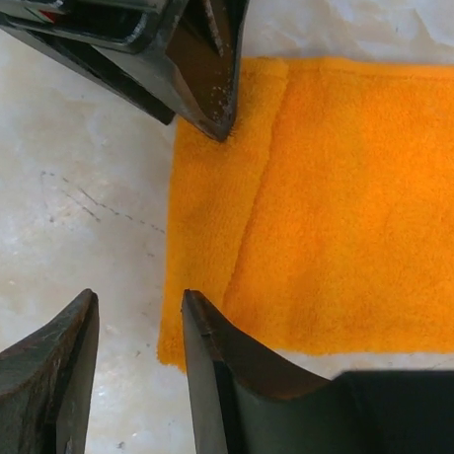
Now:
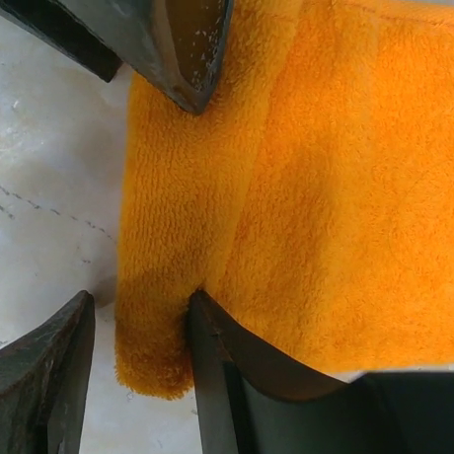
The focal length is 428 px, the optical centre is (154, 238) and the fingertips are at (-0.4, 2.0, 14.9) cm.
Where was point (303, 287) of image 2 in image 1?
[314, 278]
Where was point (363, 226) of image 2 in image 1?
[362, 231]
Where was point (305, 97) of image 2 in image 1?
[304, 134]
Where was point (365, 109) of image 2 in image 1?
[354, 141]
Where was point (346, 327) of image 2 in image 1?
[355, 313]
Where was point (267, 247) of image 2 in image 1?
[285, 247]
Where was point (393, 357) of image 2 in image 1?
[399, 341]
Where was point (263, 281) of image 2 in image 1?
[283, 275]
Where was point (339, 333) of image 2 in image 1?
[348, 317]
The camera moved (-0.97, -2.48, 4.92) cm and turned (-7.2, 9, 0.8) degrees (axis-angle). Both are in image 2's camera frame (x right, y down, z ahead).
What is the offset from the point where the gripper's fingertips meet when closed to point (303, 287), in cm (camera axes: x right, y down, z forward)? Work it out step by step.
Match in image 1: (314, 278)
Lens distortion: small
With the camera's turn undone = (314, 278) rotated by (7.2, -9, -0.8) degrees = (241, 222)
Disparity in y = 222 - 287 = -65 px
Pixels from centre = 222 - 238 = -16 px
Depth = (focal length * move down - pixels from centre * move ahead) / disparity = (428 * (-2.48) - (-16) * 4.92) / (-65) = (-1061.44 - (-78.72)) / (-65) = -982.72 / (-65) = 15.1 cm
Right of the camera = (x - centre x) * depth / focal length = (303 - 154) * 15.1 / 428 = 5.3 cm
Down from the camera = (y - centre y) * depth / focal length = (287 - 238) * 15.1 / 428 = 1.7 cm
Offset = (right, down, depth) - fingertips = (5.3, 1.7, 15.1) - (-0.4, 2.0, 14.9) = (5.7, -0.3, 0.2) cm
Between the fingers? no
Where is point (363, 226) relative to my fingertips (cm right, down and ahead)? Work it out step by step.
Match in image 1: (362, 231)
Lens distortion: small
With the camera's turn undone = (362, 231) rotated by (7.2, -9, -0.8) degrees = (285, 176)
Disparity in x = 285 - 363 = -78 px
Pixels from centre = 285 - 154 = 131 px
Depth = (focal length * move right - pixels from centre * move ahead) / disparity = (428 * (-0.97) - 131 * 4.92) / (-78) = (-415.16 - 644.52) / (-78) = -1059.68 / (-78) = 13.6 cm
Right of the camera = (x - centre x) * depth / focal length = (363 - 154) * 13.6 / 428 = 6.6 cm
Down from the camera = (y - centre y) * depth / focal length = (226 - 238) * 13.6 / 428 = -0.4 cm
Offset = (right, down, depth) - fingertips = (6.6, -0.4, 13.6) - (-0.4, 2.0, 14.9) = (7.0, -2.4, -1.3) cm
Between the fingers? no
